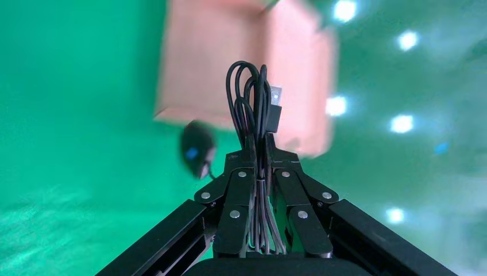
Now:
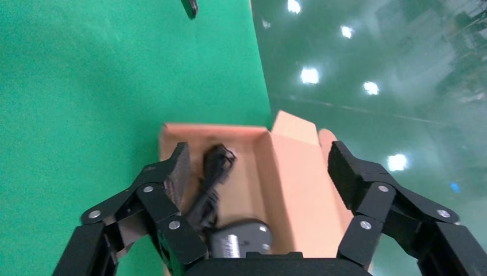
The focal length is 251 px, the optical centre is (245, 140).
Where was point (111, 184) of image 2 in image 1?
[135, 16]
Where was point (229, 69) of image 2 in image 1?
out of view
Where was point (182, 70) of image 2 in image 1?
out of view
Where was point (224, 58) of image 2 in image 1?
out of view
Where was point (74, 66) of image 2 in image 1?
out of view
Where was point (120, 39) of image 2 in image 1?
out of view
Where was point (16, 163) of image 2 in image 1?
out of view
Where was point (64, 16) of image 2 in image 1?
out of view
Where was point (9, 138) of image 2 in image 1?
out of view
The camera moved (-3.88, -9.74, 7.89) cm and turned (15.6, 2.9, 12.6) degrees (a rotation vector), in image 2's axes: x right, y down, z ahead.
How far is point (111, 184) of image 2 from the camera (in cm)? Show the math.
Same point in image 1: (135, 16)
Lens distortion: small
With the camera's turn undone = (135, 16) rotated by (-15.6, -2.9, -12.6) degrees = (113, 116)
Shift in y = 116 - 184 = -68 px
Pixels from centre = 116 - 140 = -24 px
Depth = (focal length × move down - pixels from centre × move ahead) / shift = (251 × (-9.74) - (-24) × 7.89) / (-68) = (-2444.74 - (-189.36)) / (-68) = -2255.38 / (-68) = 33.2 cm
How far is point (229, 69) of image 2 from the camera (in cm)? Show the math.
Same point in image 1: out of view, so can't triangulate
Depth ≈ 49.7 cm
